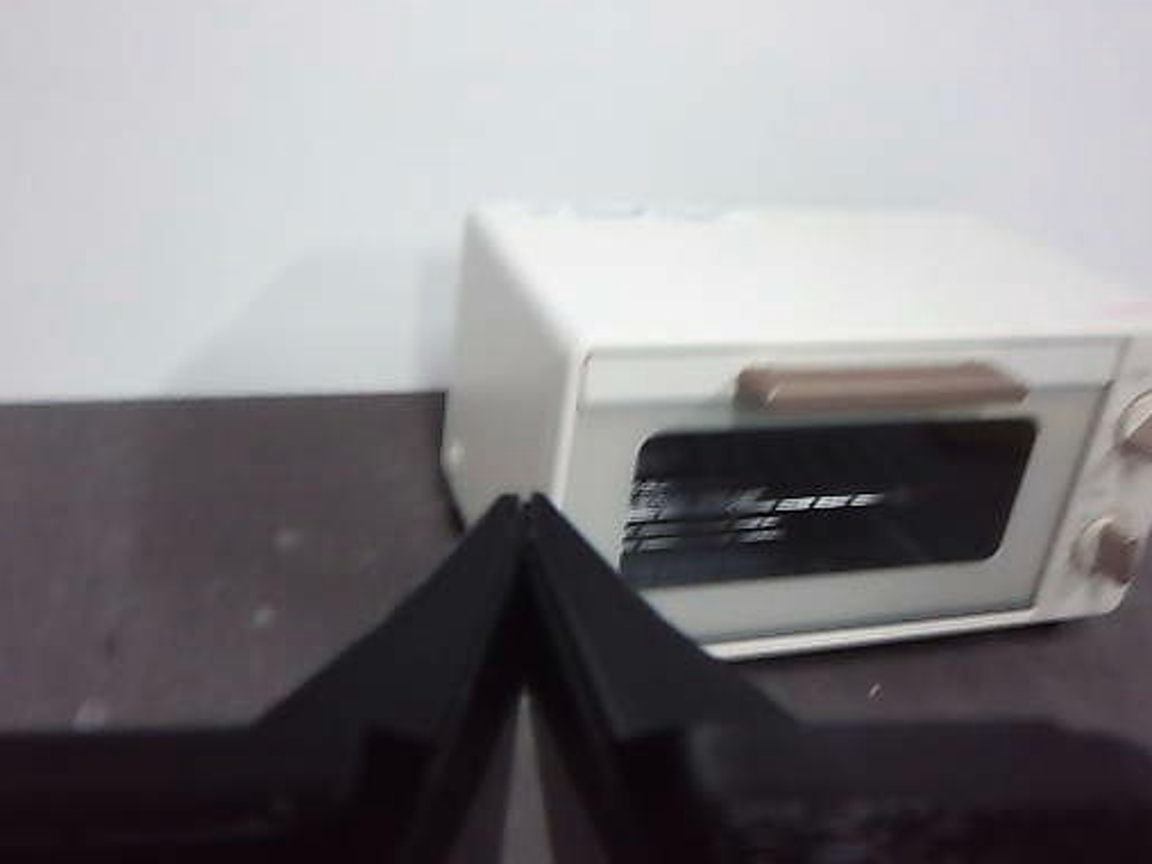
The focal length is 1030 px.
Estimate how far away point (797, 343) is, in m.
0.463
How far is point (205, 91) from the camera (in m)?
0.721
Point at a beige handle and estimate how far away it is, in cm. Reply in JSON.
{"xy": [772, 386], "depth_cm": 44.5}
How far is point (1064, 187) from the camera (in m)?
0.954
